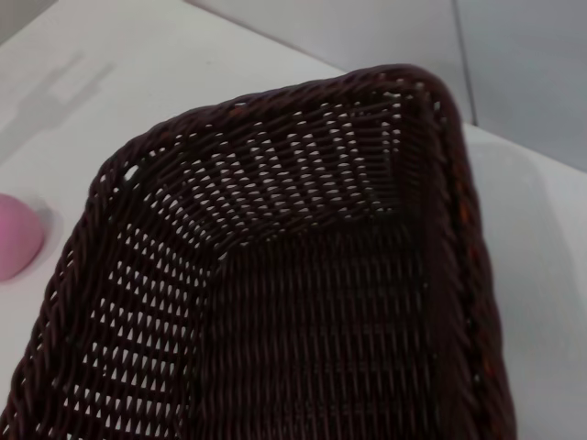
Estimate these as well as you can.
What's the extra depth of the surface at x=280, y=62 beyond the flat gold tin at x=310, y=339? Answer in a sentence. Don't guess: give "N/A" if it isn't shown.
N/A
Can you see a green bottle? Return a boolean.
False
Give the pixel coordinates of the basket. Don't guess: give "N/A" if it isn't shown.
x=304, y=276
